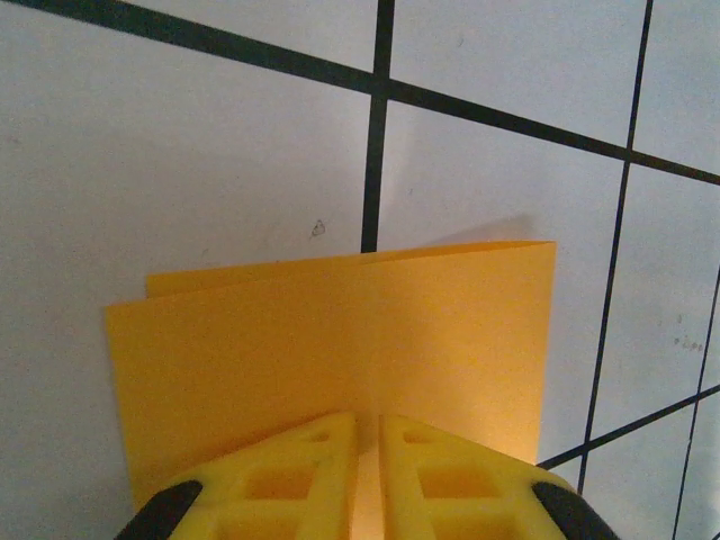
### Identify whether the orange-yellow paper sheet @ (431, 336) is left or right of the gripper in the image.
Right

### Which way in the onboard image, up or down, gets the tool pointing at the orange-yellow paper sheet @ (431, 336)?
Up

### What's the along-axis gap between the gripper tips and the orange-yellow paper sheet @ (431, 336)? Give it in cm.
1.3 centimetres

